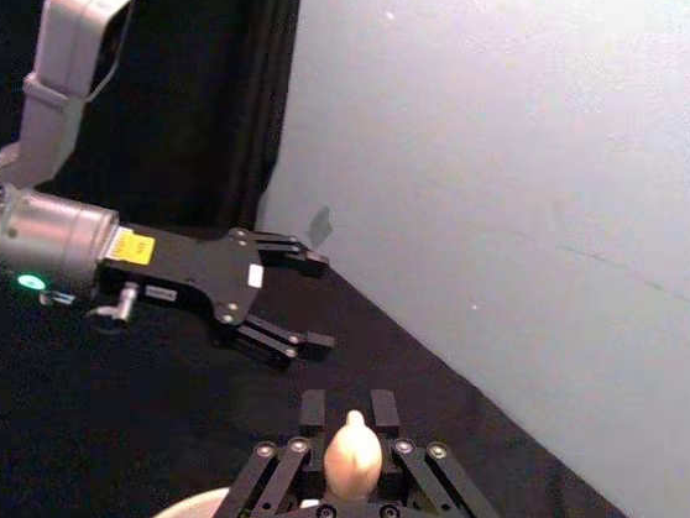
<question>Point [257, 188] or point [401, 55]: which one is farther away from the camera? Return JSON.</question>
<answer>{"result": "point [257, 188]"}</answer>
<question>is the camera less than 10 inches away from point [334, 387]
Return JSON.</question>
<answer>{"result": false}</answer>
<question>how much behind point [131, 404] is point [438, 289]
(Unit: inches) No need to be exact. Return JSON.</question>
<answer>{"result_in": 8}</answer>
